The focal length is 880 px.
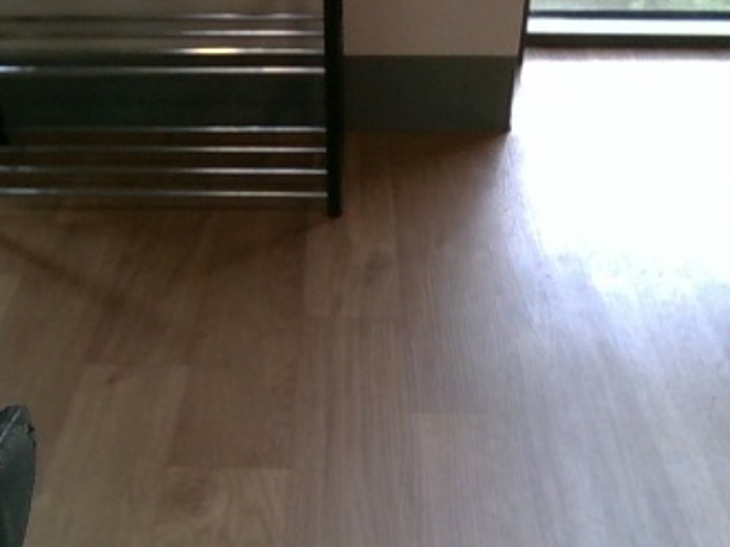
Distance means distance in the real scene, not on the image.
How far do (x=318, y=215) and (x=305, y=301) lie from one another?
0.588 feet

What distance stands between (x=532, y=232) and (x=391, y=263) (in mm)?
187

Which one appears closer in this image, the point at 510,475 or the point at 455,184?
the point at 510,475

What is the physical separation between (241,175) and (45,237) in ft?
0.860

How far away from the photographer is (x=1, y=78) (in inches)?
47.07

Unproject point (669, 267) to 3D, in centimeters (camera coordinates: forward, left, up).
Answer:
(102.1, -34.8, 0.7)

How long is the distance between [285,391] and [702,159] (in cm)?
73.0

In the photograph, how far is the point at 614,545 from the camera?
2.324 ft

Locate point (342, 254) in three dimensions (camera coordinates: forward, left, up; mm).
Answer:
(1029, 26, 23)

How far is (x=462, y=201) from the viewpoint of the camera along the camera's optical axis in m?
1.131

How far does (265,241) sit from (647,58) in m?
0.864

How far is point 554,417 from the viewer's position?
0.819 meters

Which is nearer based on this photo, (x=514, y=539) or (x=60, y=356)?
(x=514, y=539)

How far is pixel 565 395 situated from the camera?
84.3cm

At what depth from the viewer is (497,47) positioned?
1205 millimetres

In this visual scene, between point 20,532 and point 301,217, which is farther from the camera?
point 301,217

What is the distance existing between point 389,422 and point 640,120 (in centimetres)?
75.9

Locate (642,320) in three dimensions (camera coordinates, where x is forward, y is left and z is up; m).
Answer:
(0.942, -0.293, -0.049)

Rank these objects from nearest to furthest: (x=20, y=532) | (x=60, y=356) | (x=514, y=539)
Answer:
(x=20, y=532) → (x=514, y=539) → (x=60, y=356)

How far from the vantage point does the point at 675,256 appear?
1.042 meters

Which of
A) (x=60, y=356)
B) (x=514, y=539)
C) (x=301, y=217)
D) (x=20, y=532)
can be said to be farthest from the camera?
(x=301, y=217)

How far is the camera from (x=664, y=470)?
2.527 ft

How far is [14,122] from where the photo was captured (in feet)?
4.047
